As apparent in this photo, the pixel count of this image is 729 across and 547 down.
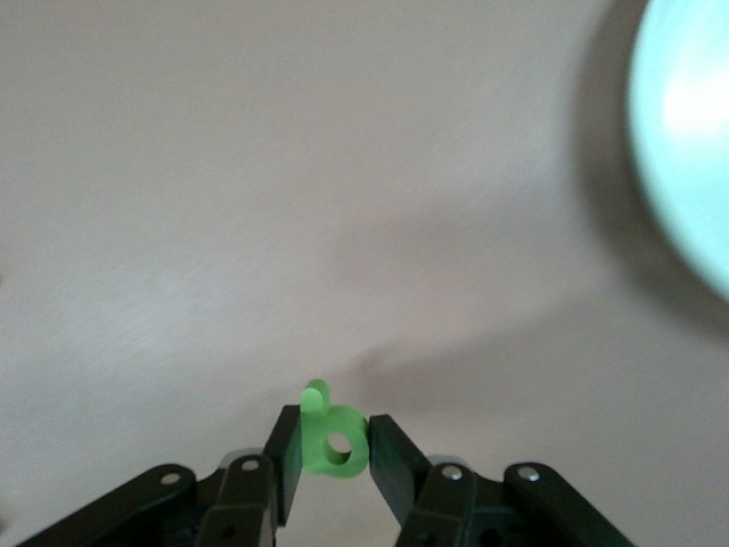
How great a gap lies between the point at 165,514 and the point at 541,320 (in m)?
0.16

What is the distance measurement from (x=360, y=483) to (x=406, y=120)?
6.43 inches

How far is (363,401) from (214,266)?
0.295 ft

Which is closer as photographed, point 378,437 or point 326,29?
point 378,437

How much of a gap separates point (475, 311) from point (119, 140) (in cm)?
17.5

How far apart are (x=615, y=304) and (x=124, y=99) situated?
0.24 metres

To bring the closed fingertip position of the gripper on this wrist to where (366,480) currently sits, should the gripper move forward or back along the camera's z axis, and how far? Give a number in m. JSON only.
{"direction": "forward", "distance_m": 0.034}

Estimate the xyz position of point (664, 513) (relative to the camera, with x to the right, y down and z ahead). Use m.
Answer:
(0.134, 0.106, 0.197)

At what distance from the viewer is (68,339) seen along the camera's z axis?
198 mm

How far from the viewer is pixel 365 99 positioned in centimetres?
19.3

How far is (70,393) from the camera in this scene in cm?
19.9

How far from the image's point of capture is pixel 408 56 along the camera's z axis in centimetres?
19.2

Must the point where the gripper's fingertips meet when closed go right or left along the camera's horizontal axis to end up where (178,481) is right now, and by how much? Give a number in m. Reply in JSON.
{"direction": "left", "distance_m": 0.037}

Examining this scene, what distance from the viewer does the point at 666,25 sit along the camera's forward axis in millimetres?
175

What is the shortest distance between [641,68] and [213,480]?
0.22 m

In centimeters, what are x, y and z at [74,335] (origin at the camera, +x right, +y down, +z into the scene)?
(-13.3, 2.6, 19.8)

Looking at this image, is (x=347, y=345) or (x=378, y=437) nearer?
(x=378, y=437)

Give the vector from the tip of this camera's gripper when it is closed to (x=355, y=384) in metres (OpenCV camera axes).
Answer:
(0.005, -0.015, 0.033)

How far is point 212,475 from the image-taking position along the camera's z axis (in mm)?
122

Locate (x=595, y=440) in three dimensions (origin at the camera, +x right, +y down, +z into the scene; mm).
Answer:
(102, 73, 197)

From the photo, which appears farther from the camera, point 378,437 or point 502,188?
point 502,188

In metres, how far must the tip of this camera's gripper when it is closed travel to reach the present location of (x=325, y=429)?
0.02

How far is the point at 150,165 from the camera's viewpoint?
19.5 cm

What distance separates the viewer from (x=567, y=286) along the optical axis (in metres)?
0.19

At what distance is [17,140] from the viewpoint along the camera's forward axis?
195mm
